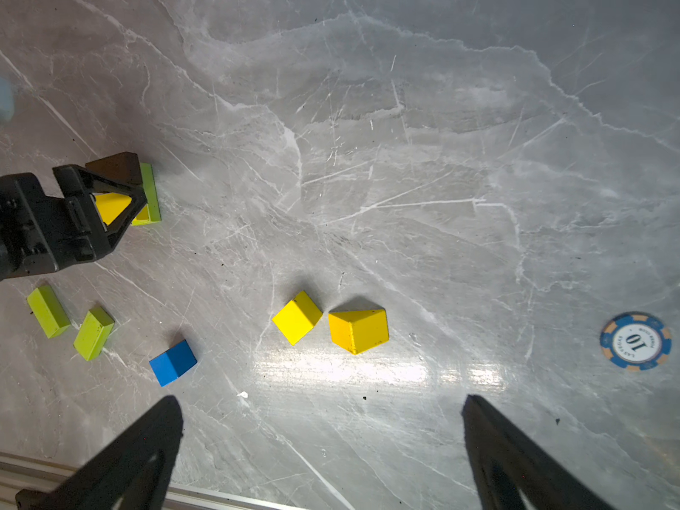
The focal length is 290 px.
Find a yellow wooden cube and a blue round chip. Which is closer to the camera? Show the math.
Yellow wooden cube: at (300, 315), depth ≈ 25.4 cm
Blue round chip: at (634, 338), depth ≈ 20.9 cm
Depths: 20.9 < 25.4
Closer to the camera: blue round chip
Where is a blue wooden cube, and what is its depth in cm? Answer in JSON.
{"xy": [173, 364], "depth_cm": 30.8}
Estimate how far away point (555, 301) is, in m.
0.22
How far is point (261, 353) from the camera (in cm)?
30.6
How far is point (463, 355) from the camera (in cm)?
24.7
